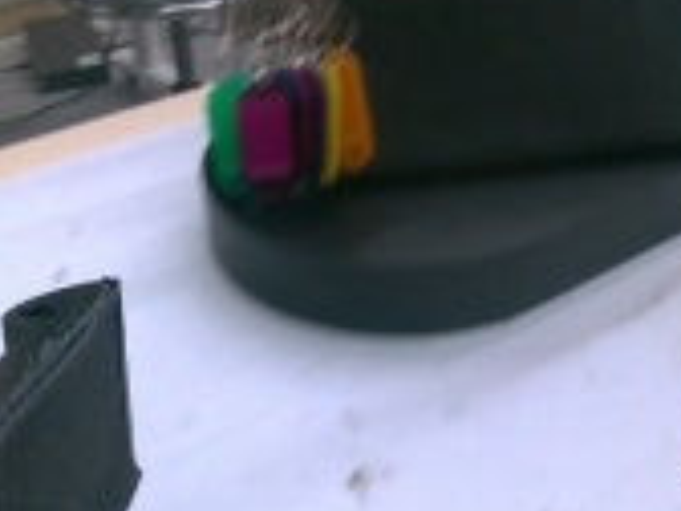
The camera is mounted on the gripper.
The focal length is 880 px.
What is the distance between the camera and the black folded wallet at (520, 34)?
15.0 inches
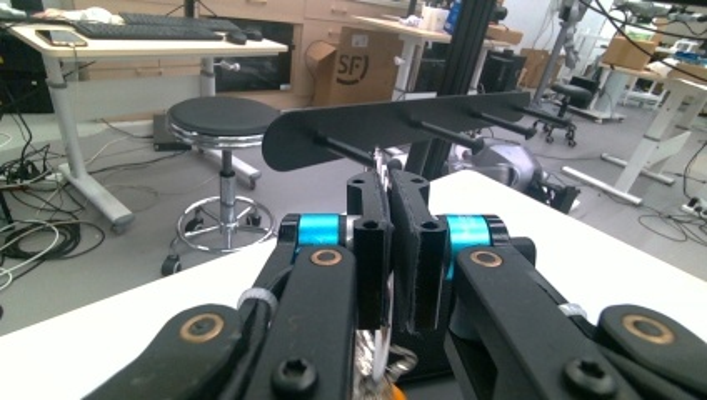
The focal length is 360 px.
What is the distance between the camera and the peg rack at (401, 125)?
7.4 inches
